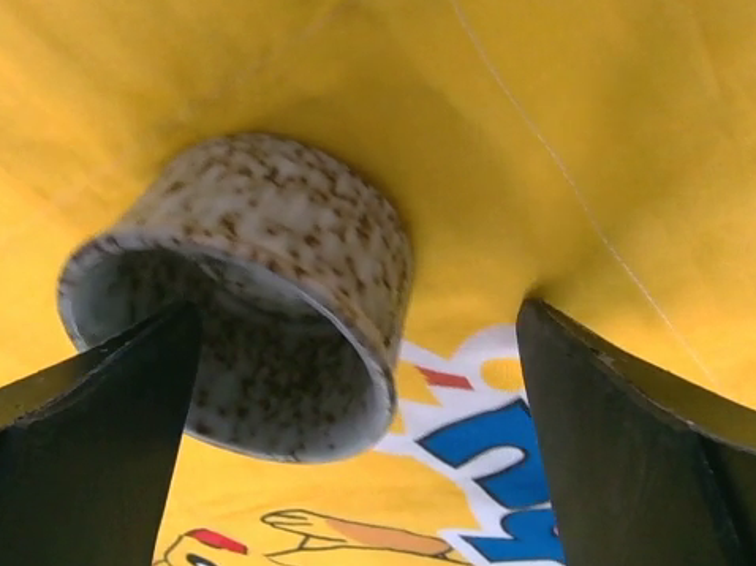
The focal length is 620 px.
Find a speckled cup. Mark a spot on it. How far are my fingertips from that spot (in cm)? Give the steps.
Where the fingertips would meet: pixel (357, 310), depth ≈ 14.9 cm
Speckled cup: pixel (258, 230), depth ≈ 10.8 cm
Ahead = object depth − fingertip depth = 10.8 − 14.9 = -4.1 cm
Right of the fingertips ≈ -1.6 cm
Down from the fingertips ≈ -2.0 cm
Distance = √(ahead² + right² + down²) = √((-4.1)² + (-1.6)² + (-2.0)²) = 4.8 cm
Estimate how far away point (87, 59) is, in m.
0.13
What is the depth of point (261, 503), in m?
0.26
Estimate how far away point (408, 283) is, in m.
0.14
